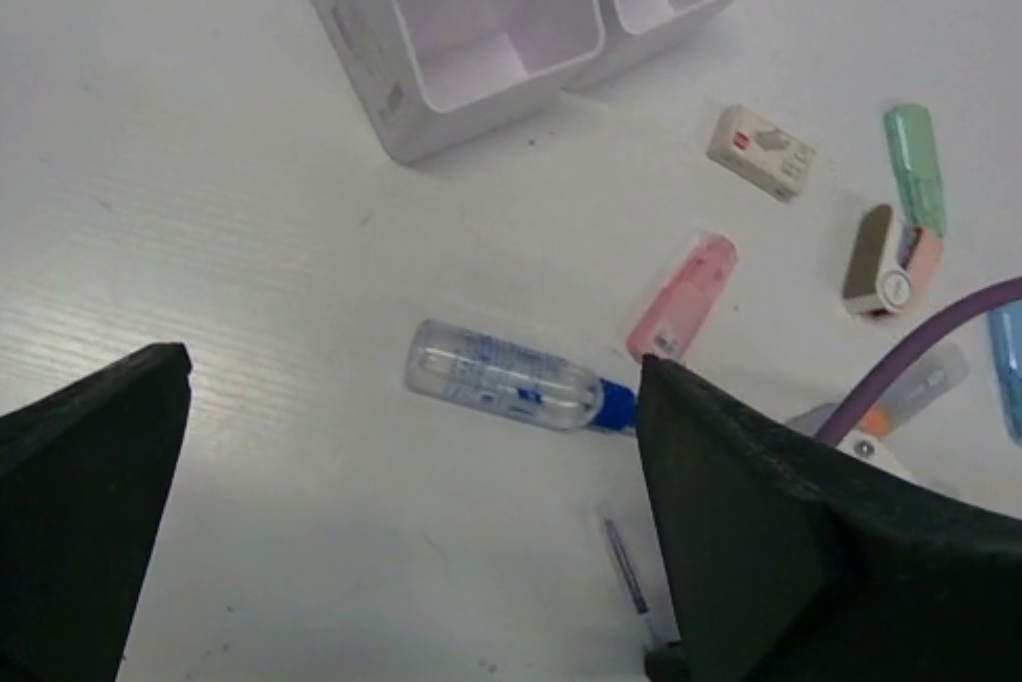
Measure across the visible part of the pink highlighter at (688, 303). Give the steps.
Actual size: about 2.7 cm
Opposite edges: (666, 288), (707, 317)
Size in the image = sqrt((707 - 666)^2 + (317 - 288)^2) = 50 px
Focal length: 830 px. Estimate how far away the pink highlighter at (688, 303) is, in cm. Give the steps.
Depth = focal length * actual size / size in the image = 830 * 2.7 / 50 = 44.8 cm
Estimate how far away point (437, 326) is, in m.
0.376
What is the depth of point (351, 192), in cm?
39.9
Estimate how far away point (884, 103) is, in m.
0.503
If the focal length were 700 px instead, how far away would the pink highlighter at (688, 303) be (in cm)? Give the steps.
Depth = focal length * actual size / size in the image = 700 * 2.7 / 50 = 37.8 cm
